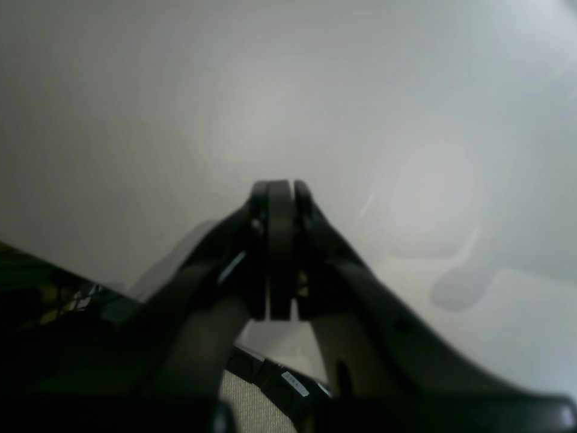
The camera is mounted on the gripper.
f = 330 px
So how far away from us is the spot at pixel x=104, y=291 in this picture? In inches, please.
6.4 inches

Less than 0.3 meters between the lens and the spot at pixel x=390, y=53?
Yes

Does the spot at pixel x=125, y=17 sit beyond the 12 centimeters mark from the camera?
Yes

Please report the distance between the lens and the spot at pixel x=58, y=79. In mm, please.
180 millimeters

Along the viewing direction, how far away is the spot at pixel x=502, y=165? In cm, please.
16.6 centimeters

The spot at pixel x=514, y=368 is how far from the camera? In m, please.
0.152 meters

